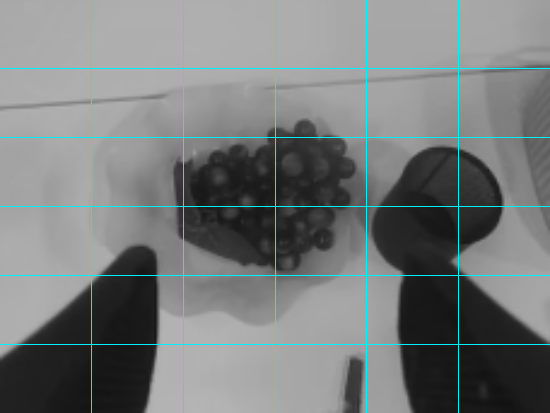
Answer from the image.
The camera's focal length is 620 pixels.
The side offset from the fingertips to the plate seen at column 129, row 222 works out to 121mm left.
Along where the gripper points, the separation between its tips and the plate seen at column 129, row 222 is 358mm.
